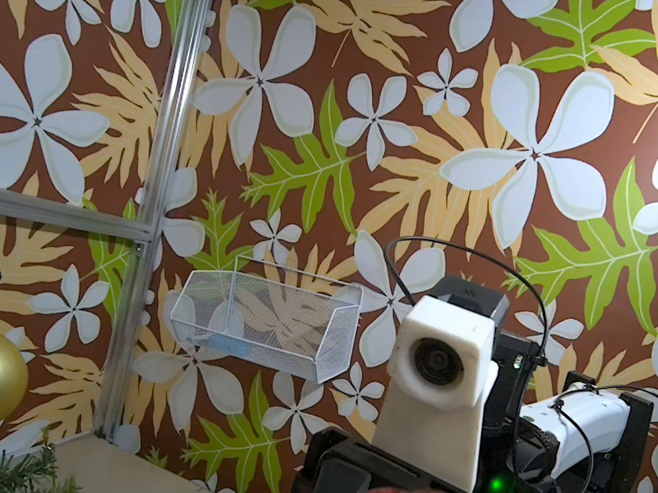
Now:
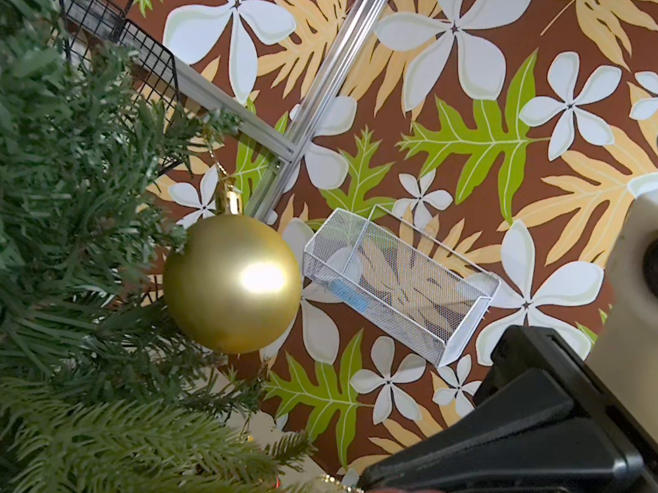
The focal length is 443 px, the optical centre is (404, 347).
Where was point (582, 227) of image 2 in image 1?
[414, 220]
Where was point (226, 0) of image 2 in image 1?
[25, 122]
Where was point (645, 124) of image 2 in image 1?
[438, 117]
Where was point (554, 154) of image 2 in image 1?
[373, 164]
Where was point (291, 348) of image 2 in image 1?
[201, 411]
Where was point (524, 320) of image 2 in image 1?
[392, 315]
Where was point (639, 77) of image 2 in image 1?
[421, 79]
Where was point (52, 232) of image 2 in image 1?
out of view
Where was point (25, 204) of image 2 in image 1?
out of view
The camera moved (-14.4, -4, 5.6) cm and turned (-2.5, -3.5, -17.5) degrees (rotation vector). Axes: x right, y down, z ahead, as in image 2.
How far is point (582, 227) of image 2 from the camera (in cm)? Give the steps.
Match in image 1: (414, 220)
Lens distortion: small, but non-square pixels can throw off triangulation
Depth by eye ~ 67.7 cm
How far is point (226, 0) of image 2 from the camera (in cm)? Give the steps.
Match in image 1: (25, 122)
Lens distortion: small, but non-square pixels can throw off triangulation
Depth by eye ~ 56.9 cm
